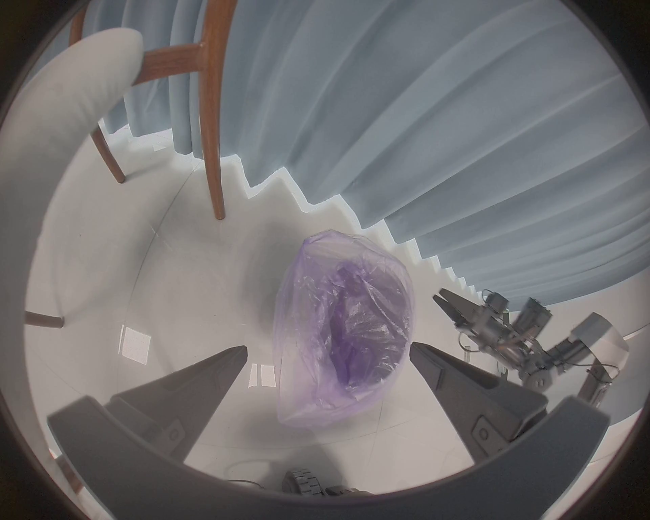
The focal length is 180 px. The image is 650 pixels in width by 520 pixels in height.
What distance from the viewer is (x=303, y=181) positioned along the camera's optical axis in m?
0.515

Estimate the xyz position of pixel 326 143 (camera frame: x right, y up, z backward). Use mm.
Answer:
(5, 292, -386)

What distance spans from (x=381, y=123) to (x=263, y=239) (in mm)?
400

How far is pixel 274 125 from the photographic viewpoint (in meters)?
0.311

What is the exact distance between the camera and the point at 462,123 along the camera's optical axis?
0.248m

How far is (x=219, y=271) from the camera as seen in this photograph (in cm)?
39.5

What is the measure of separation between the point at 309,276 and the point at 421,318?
2.247 feet

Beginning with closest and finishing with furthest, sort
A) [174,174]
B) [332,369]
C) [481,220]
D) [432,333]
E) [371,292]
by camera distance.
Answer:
[332,369]
[371,292]
[174,174]
[481,220]
[432,333]

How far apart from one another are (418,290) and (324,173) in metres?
0.653

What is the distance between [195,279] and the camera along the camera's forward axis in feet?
1.187

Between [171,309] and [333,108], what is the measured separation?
59.1cm

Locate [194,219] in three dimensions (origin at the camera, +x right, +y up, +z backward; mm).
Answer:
(-343, 108, -389)

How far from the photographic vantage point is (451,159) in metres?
0.313

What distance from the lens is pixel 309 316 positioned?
23.7cm

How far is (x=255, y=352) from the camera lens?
1.260ft

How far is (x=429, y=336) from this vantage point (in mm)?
711

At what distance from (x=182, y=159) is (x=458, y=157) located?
2.444ft

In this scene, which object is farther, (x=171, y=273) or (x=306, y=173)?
(x=306, y=173)

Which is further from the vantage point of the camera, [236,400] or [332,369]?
[236,400]

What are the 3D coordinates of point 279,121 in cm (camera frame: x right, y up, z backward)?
(-9.8, 29.8, -30.9)

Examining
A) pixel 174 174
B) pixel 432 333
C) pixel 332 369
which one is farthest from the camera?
pixel 432 333

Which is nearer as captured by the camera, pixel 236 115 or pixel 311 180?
pixel 236 115

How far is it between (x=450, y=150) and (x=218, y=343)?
2.284 feet
